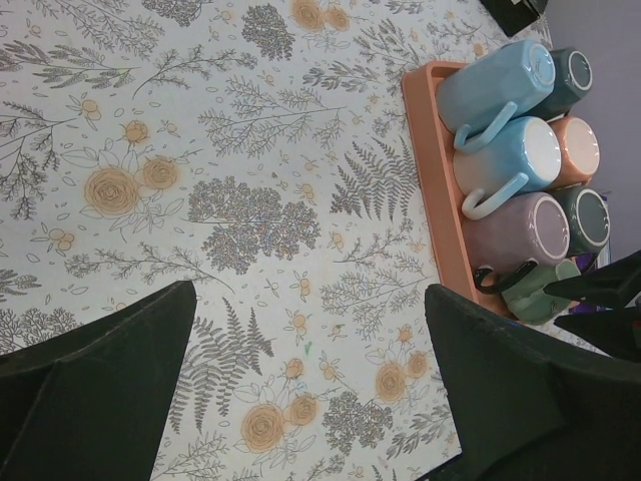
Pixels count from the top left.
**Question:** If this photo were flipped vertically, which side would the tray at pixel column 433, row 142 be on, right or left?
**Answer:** right

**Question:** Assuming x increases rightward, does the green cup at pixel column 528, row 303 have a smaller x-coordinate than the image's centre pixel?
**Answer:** no

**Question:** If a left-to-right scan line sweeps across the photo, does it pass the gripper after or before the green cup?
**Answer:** before

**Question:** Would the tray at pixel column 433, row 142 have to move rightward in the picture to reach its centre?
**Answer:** no

